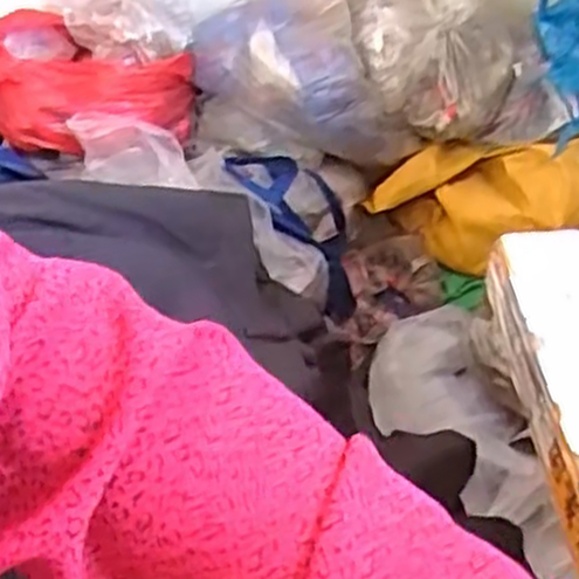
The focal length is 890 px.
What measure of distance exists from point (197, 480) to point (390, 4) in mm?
1209

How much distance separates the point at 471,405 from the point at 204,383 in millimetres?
1085

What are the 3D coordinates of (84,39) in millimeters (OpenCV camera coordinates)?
(-316, -386, 1355)

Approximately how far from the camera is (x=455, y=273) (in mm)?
1480

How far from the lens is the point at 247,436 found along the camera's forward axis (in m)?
0.27

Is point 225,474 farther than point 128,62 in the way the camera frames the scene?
No

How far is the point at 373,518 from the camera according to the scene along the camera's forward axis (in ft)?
0.83

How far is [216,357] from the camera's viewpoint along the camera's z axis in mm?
282

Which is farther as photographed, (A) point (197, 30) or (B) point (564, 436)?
(A) point (197, 30)

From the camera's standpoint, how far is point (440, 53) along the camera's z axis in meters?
1.34

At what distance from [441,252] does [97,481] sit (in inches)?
50.07

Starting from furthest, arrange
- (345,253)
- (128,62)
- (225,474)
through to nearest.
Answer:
(345,253) → (128,62) → (225,474)

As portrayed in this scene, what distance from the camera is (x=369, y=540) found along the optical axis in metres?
0.25

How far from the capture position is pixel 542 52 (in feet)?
4.52

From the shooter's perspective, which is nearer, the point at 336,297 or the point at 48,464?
the point at 48,464

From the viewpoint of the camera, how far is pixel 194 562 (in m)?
0.26

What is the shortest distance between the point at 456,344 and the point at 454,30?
18.78 inches

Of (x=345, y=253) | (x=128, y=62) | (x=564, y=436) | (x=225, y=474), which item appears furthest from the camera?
(x=345, y=253)

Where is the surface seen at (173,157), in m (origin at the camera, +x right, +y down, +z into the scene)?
(-0.173, -0.197, 1.316)

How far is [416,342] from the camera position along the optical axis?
138.3 cm

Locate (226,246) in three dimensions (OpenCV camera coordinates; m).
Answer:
(-0.066, -0.045, 0.925)

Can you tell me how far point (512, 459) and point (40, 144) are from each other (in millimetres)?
840

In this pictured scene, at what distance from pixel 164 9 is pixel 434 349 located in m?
0.65
